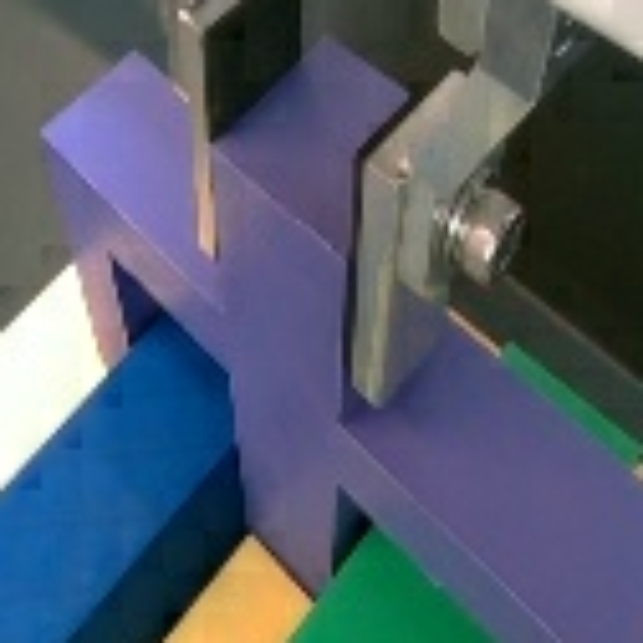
depth margin the surface at x=461, y=375 over the surface at x=502, y=584 (millimeters): 22
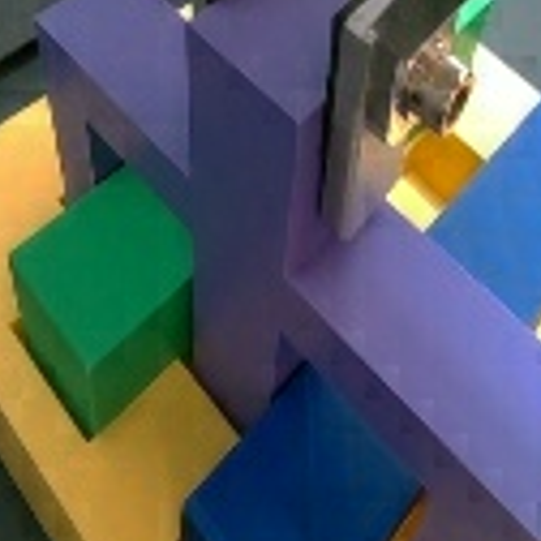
depth margin the surface at x=122, y=234 over the surface at x=525, y=534 (millimeters): 65
